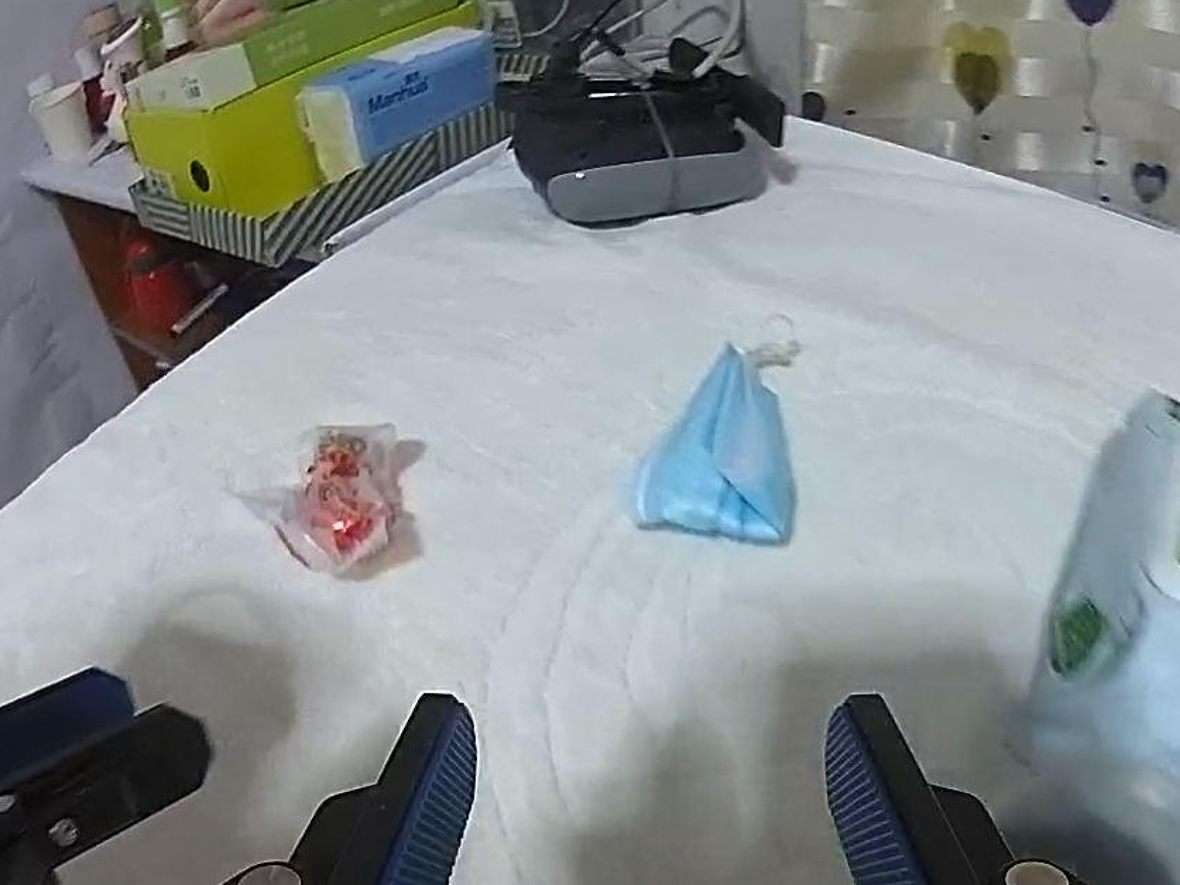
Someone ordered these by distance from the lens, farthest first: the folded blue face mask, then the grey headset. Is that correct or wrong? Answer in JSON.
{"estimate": "wrong"}
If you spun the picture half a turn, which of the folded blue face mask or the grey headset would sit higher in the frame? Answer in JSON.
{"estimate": "the folded blue face mask"}
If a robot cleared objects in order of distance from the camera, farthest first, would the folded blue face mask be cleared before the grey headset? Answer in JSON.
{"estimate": "no"}
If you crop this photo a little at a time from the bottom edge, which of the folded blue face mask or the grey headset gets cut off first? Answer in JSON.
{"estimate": "the folded blue face mask"}
